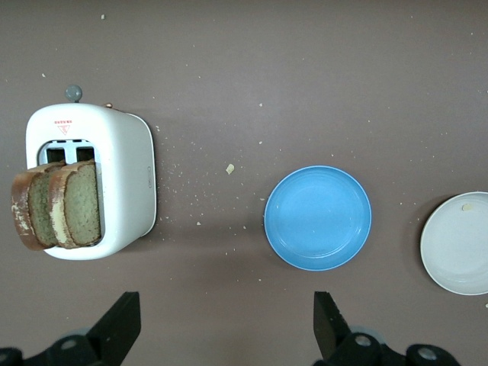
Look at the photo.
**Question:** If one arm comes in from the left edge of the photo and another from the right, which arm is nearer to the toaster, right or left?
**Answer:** Left.

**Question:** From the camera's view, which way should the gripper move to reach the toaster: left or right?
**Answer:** Left.

